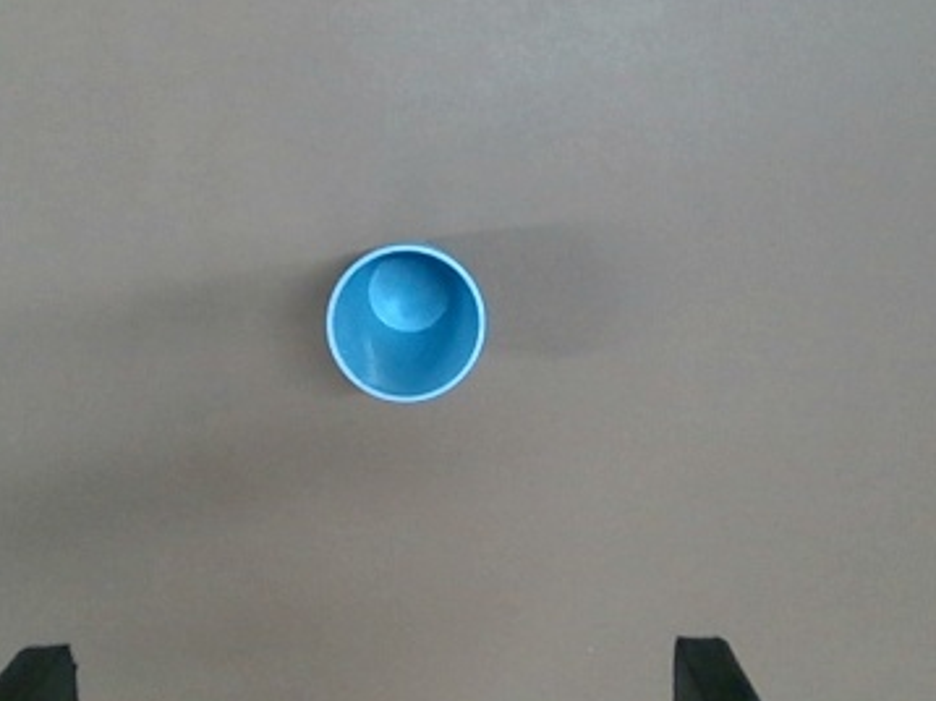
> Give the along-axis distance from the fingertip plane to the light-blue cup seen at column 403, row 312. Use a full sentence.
Along the gripper's pointing direction, the light-blue cup seen at column 403, row 312 lies ahead of the fingertips by 17.2 inches.
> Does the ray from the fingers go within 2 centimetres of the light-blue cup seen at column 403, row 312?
yes
